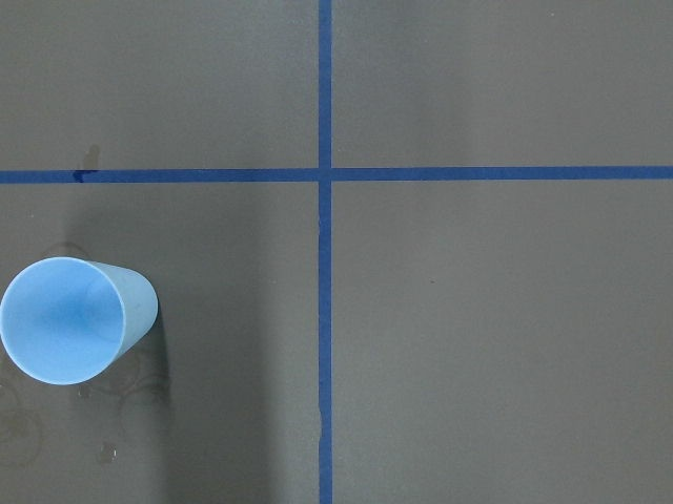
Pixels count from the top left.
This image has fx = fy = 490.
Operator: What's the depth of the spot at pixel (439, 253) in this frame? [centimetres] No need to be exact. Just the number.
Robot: 37
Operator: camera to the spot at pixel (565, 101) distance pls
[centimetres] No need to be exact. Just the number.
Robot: 37
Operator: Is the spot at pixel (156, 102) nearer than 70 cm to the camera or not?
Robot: yes
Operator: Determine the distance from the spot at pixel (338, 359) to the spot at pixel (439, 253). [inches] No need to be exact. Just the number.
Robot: 4
